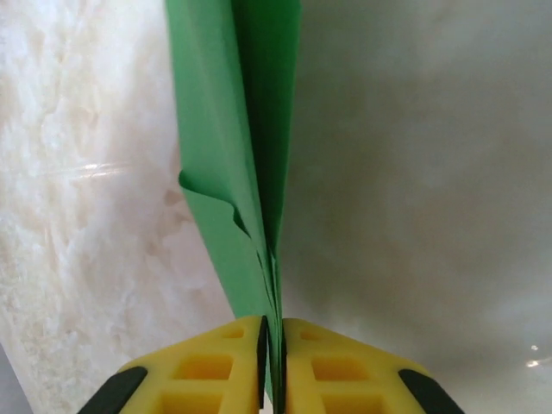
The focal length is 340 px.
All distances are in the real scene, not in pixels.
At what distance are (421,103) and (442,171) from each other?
1.8 cm

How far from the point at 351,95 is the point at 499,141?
39mm

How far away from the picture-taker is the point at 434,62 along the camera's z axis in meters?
0.081

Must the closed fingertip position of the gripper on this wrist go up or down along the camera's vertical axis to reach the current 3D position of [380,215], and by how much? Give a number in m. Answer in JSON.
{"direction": "up", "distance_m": 0.033}

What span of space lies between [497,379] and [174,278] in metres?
0.136

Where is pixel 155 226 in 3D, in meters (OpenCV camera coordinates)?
(-0.057, 0.008, 0.170)

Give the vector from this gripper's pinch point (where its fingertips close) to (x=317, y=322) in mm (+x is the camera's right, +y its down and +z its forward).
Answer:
(16, 6, 28)

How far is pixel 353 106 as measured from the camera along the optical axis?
96 mm

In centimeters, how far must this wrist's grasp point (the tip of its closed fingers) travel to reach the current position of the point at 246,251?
3.9

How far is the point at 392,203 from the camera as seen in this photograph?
9.5cm

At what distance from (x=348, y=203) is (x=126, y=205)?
12.9 cm

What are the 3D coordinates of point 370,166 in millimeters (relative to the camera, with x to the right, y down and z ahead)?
(29, -12, 97)

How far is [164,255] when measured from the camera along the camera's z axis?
172 mm

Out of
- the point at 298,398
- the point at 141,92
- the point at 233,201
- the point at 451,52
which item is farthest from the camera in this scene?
the point at 141,92

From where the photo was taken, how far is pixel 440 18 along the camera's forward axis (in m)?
0.078

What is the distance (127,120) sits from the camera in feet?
0.538

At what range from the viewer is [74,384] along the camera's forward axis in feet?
1.037

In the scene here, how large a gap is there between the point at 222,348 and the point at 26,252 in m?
0.324

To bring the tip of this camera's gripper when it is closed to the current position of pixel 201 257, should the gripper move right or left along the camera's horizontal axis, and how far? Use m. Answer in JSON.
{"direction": "left", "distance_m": 0.032}

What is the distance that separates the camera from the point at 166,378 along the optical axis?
60 mm

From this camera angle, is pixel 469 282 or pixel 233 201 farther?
pixel 233 201

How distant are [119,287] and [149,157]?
0.097 meters

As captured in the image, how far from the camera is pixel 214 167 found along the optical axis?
0.424 feet

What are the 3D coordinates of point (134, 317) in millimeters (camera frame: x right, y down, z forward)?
(-84, 67, 208)

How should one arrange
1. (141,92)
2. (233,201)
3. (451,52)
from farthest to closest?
(141,92) → (233,201) → (451,52)

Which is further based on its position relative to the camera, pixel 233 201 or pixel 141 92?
pixel 141 92

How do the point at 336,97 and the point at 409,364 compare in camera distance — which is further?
the point at 336,97
